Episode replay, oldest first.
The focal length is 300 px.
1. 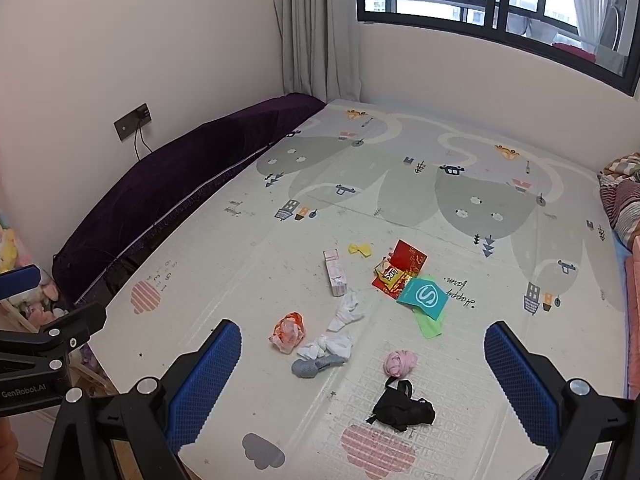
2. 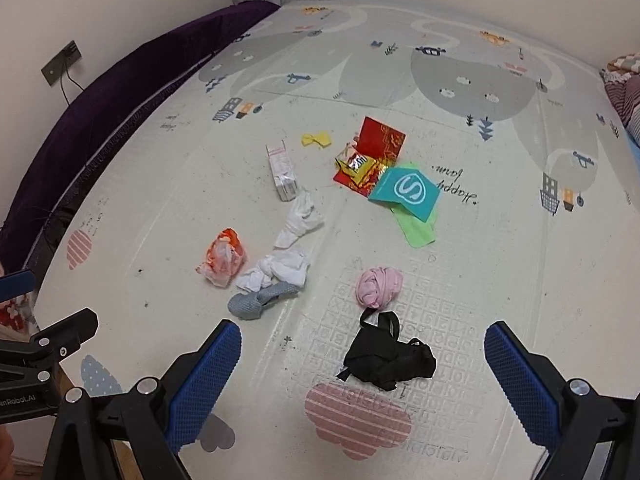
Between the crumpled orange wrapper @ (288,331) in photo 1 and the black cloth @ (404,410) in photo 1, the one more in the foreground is the black cloth.
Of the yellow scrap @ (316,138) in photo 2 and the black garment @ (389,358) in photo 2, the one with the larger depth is the yellow scrap.
